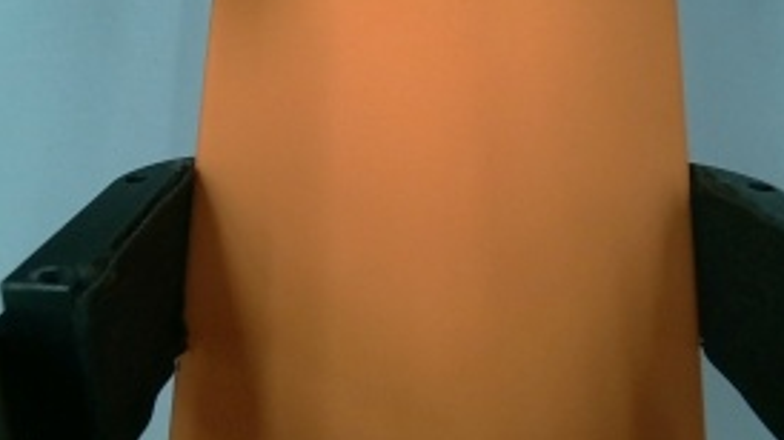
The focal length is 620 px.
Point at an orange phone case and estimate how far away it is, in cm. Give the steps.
Location: (439, 292)
Opposite edges: (201, 148), (682, 148)
Size in the image = 682 − 201 = 481 px
True size ≈ 6.4 cm
Distance = focal length × true size / size in the image = 620 × 6.4 / 481 = 8.2 cm
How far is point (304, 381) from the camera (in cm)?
7.6
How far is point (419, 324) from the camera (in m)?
0.077
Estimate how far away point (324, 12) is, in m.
0.086
